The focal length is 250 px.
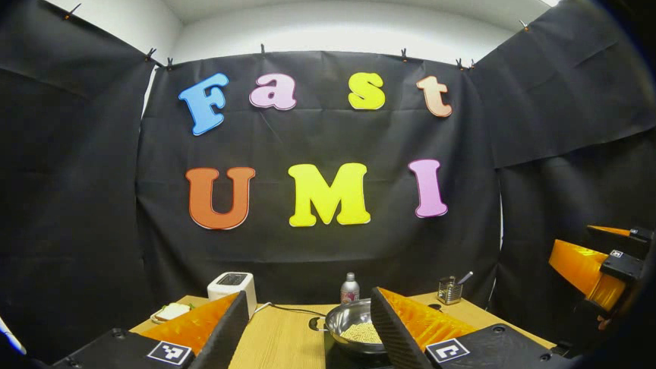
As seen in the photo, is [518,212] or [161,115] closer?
[518,212]

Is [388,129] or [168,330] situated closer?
[168,330]

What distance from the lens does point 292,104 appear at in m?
1.111

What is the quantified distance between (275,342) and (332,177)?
30.02 inches

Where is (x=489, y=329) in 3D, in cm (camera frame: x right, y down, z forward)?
(7.1, 7.0, 6.9)

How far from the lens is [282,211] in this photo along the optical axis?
0.991 metres

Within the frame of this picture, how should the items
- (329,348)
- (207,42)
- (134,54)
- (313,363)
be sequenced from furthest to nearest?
(207,42), (134,54), (329,348), (313,363)

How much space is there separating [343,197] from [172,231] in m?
0.774

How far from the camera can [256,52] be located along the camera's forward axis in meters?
1.186

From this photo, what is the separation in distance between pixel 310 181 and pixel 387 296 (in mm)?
906

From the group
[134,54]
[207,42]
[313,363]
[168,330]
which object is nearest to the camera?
[168,330]

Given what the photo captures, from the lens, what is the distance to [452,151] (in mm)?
1049

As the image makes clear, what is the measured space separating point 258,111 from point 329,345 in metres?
1.098

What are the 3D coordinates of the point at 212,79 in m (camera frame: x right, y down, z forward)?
(-0.598, -0.634, 1.062)

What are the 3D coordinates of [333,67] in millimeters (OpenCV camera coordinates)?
(39, -726, 1185)

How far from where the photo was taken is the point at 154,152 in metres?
0.939

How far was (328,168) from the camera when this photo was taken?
3.466 feet

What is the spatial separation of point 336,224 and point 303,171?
0.950 feet

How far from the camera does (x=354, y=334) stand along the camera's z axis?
1.560 ft

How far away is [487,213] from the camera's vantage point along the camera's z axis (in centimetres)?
95.1

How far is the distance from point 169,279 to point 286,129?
95.5 cm

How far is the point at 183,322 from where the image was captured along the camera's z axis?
89 millimetres

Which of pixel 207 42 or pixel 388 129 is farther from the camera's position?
pixel 207 42
